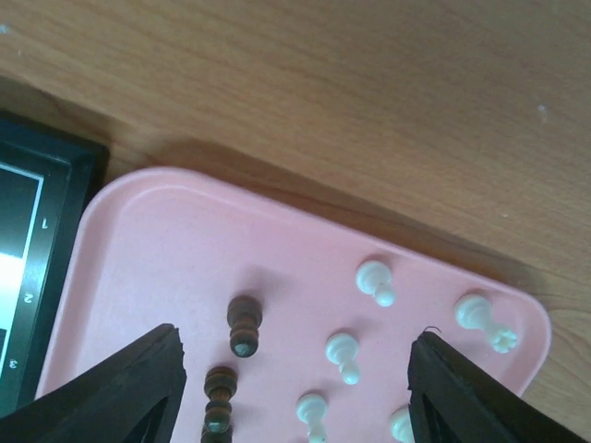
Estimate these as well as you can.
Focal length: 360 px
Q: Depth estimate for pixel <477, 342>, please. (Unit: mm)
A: 186 mm
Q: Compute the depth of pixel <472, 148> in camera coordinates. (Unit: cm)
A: 15.5 cm
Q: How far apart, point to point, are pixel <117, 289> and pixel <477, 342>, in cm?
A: 17.6 cm
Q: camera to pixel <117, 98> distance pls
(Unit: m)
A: 0.132 m
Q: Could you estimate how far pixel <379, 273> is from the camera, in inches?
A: 6.3 in
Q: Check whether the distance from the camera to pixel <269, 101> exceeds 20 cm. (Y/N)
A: N
